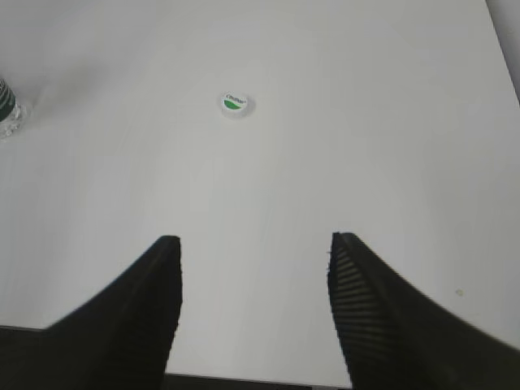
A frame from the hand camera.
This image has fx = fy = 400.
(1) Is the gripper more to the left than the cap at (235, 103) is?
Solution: no
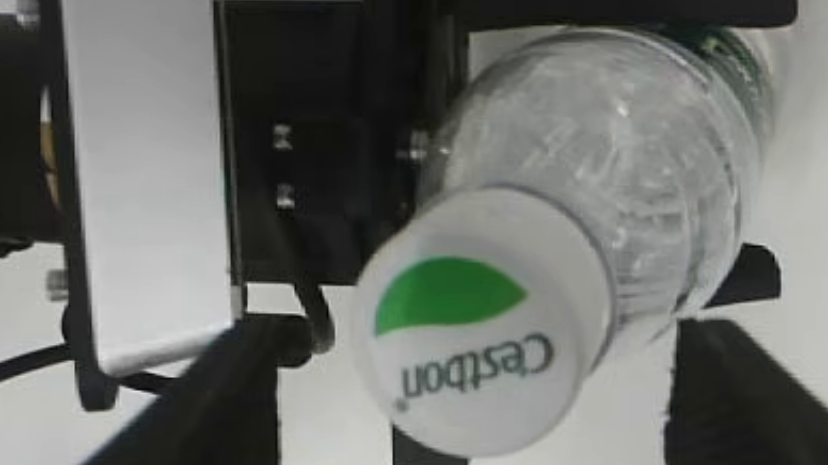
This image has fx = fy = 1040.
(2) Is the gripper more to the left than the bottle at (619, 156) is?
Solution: yes
